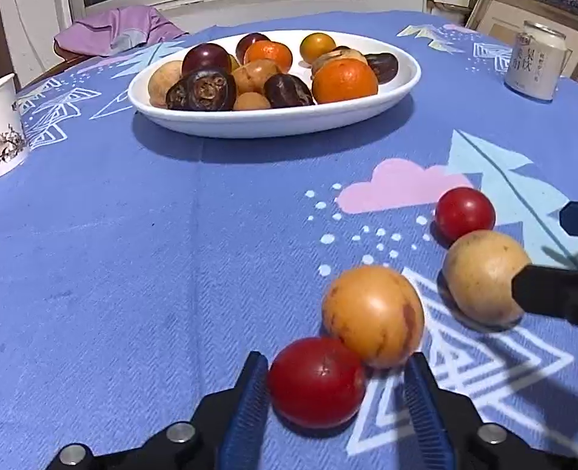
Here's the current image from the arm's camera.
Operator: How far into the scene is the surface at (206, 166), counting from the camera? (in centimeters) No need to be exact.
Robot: 24 centimetres
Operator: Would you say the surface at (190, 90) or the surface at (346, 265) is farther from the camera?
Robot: the surface at (190, 90)
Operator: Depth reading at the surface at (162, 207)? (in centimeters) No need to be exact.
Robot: 21 centimetres
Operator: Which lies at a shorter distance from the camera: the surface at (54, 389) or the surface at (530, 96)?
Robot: the surface at (54, 389)
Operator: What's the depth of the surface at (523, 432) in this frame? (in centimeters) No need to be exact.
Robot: 11 centimetres
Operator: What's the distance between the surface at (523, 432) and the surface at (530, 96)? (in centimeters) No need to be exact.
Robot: 39 centimetres
